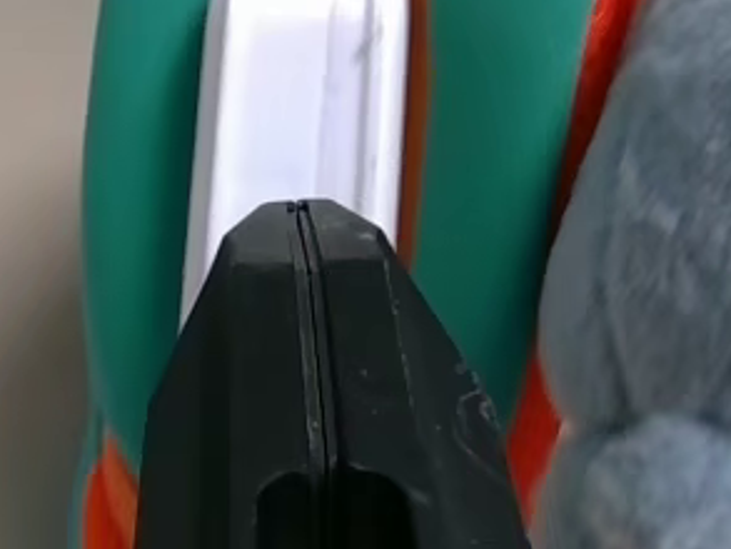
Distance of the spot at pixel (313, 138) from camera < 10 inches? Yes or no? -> Yes.
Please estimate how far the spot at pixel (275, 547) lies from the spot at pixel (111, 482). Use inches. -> Approximately 4.3 inches.
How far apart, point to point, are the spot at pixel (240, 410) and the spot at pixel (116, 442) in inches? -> Approximately 3.6 inches.
